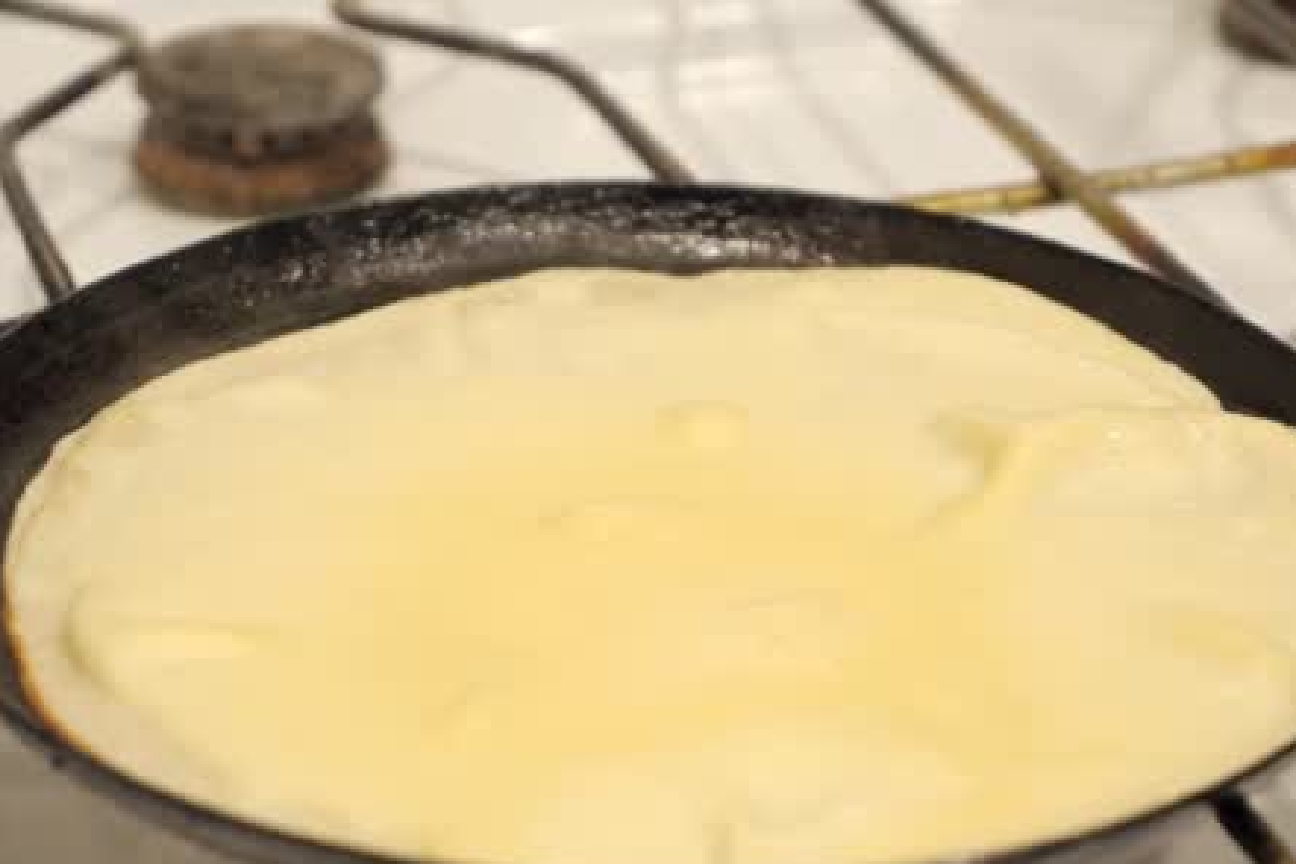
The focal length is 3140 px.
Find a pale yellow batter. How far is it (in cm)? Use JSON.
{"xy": [689, 574], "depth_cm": 49.6}
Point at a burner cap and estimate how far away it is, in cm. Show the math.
Position in the image: (260, 119)
Endpoints: (142, 127), (371, 113)
Apparent size = sqrt((371 - 142)**2 + (127 - 113)**2) = 229 px
Physical size ~ 5.3 cm
Distance = focal length * physical size / apparent size = 3140 * 5.3 / 229 = 72.7 cm
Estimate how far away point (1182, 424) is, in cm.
53.3
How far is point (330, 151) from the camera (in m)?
0.72
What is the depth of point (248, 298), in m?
0.59
